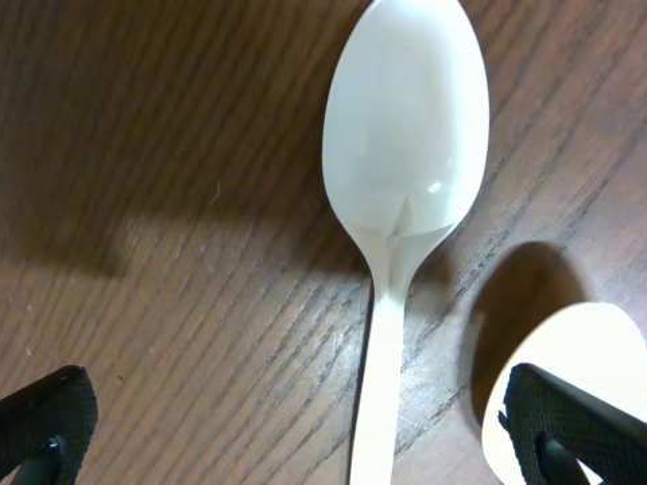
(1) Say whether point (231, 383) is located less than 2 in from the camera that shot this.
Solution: No
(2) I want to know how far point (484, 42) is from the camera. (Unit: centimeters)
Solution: 9.9 cm
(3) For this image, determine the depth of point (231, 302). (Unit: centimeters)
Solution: 12.1 cm
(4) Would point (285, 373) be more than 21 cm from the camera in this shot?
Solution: No
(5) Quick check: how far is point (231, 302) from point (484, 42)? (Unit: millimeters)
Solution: 89 mm
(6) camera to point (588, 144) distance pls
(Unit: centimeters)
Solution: 10.5 cm
